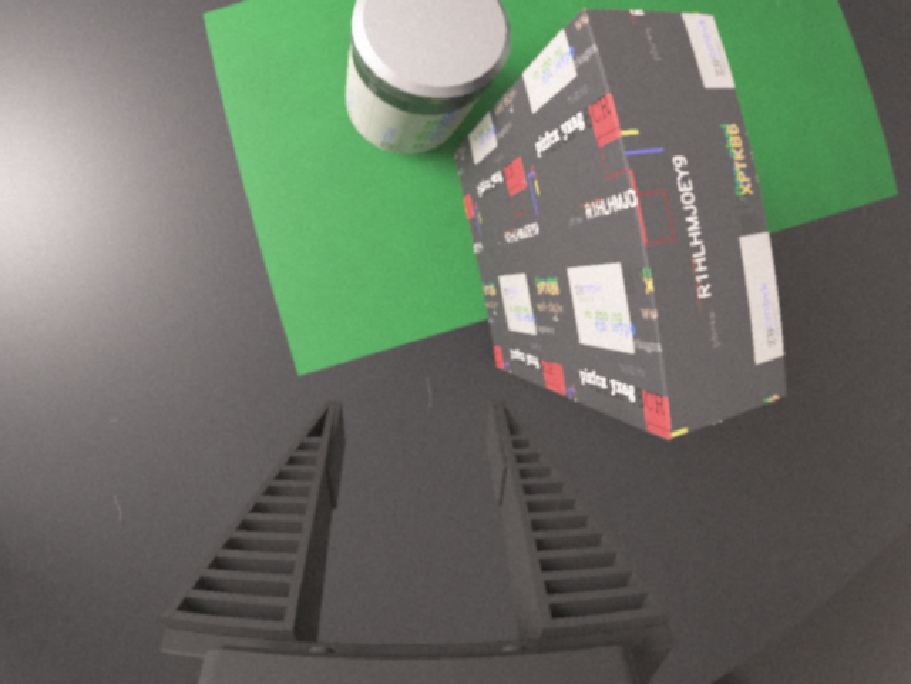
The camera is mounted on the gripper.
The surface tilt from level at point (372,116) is 90 deg.
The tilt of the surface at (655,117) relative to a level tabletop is 0 deg.
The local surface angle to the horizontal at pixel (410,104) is 90 deg.
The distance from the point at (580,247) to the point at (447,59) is 4in.
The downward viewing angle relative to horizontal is 77 deg.
